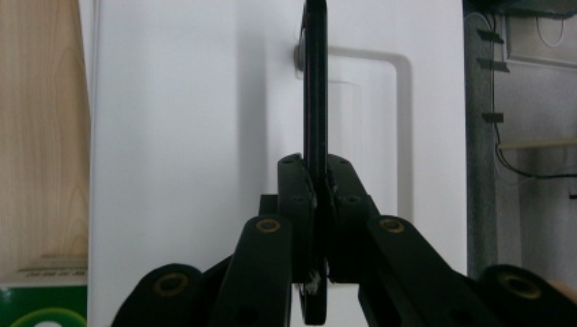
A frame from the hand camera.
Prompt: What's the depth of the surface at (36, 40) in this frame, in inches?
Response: Roughly 10.3 in from the viewpoint.

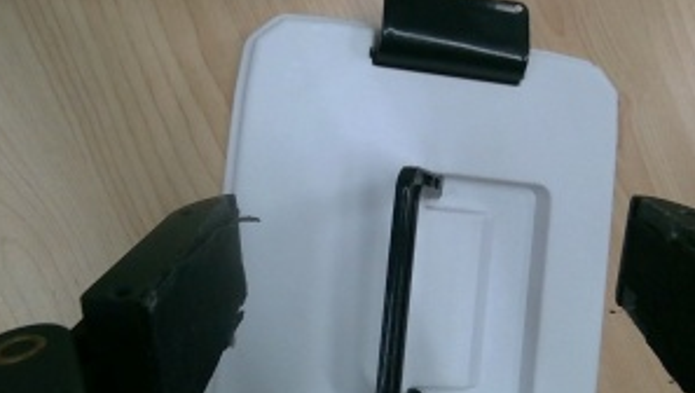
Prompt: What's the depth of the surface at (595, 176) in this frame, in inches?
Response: Roughly 8.9 in from the viewpoint.

